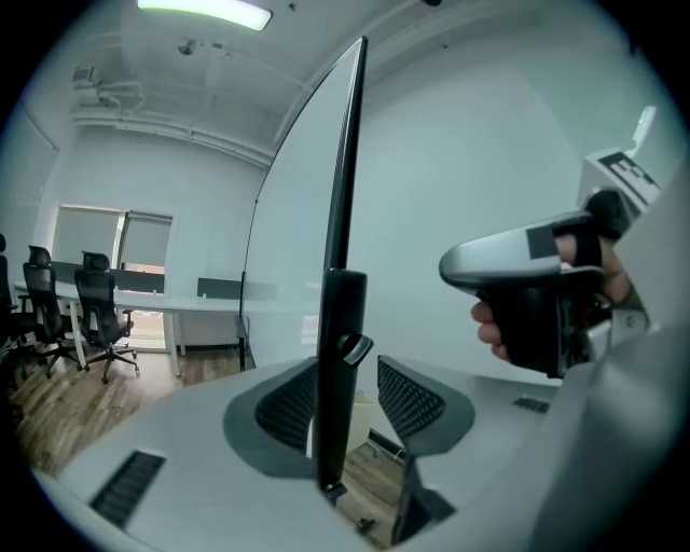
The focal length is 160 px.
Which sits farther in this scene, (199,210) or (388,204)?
(199,210)

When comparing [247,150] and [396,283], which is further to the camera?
[247,150]

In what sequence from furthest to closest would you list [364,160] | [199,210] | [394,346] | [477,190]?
[199,210]
[364,160]
[394,346]
[477,190]

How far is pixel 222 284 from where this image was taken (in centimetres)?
181.9

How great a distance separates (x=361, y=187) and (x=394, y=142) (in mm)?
439

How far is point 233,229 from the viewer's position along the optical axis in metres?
1.975

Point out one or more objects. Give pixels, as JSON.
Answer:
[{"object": "glossy whiteboard", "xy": [297, 216]}]

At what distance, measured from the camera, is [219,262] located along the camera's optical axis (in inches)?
73.87

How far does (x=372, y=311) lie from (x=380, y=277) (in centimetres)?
22.7

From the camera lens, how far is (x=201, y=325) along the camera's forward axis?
165.2 centimetres

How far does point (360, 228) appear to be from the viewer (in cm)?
121.0

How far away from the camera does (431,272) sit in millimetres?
798

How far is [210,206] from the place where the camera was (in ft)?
5.663

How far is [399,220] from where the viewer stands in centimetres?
96.8

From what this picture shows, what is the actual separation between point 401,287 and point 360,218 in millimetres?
630

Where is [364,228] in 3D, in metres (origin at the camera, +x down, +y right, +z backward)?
(-0.359, 0.141, -1.174)

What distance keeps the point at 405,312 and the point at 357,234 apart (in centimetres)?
68.1

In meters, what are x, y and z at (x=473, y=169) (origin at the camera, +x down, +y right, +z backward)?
(-0.565, 0.677, -0.637)
